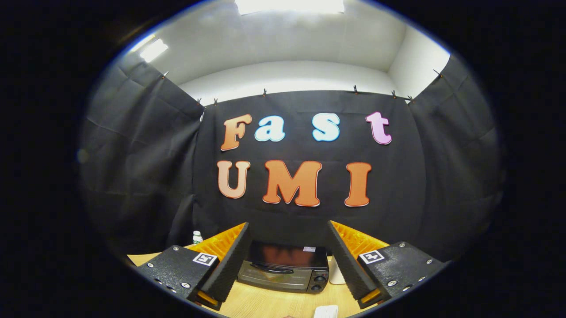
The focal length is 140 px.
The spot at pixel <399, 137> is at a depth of 76.9cm.
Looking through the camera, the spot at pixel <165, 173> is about 72.1cm away.
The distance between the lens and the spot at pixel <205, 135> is 103.9cm.
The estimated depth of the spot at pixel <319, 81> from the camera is 177.5cm.
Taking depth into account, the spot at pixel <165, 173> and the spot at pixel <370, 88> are 273.8cm apart.
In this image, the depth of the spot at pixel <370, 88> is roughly 167.8cm.
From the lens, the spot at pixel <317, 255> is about 42.0cm away.
